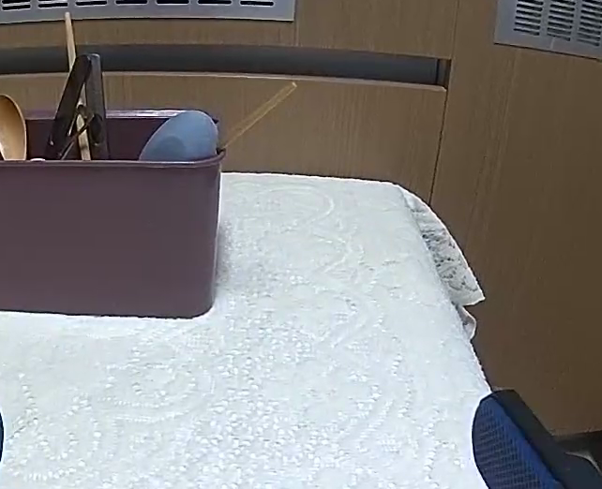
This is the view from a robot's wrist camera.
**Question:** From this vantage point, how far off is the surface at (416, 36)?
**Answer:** 50.6 centimetres

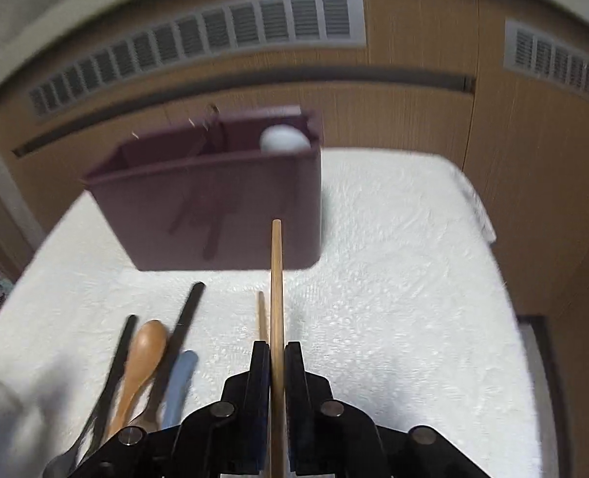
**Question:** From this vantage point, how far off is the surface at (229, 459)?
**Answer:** 6.0 centimetres

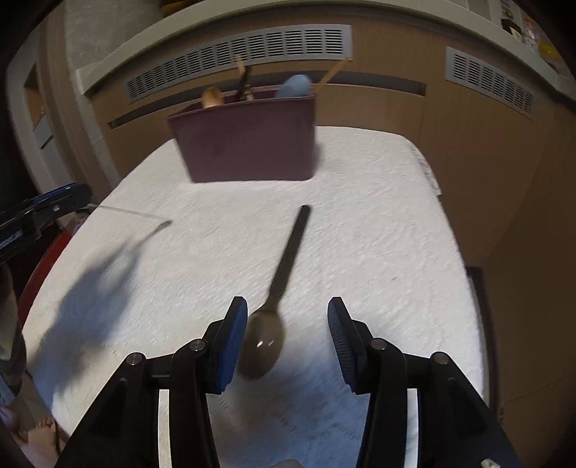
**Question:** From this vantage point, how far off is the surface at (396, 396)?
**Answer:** 4.6 centimetres

